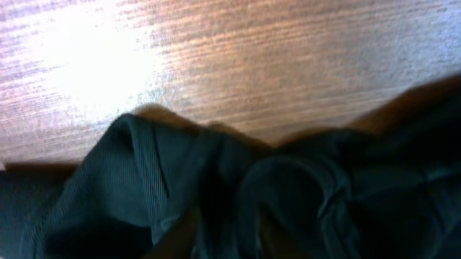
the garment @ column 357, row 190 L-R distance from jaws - 60 millimeters right
